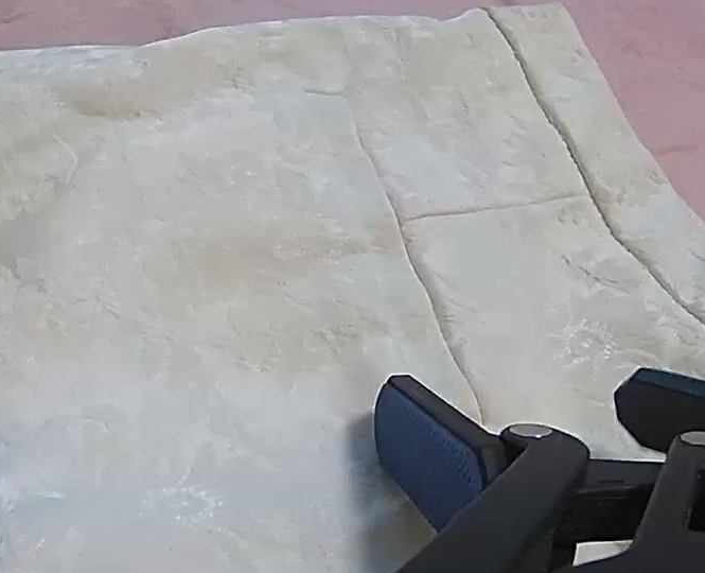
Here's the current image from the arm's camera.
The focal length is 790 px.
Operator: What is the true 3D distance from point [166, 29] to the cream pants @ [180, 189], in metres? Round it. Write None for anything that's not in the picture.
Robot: 0.15 m
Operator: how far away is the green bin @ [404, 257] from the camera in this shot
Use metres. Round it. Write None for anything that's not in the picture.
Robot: None
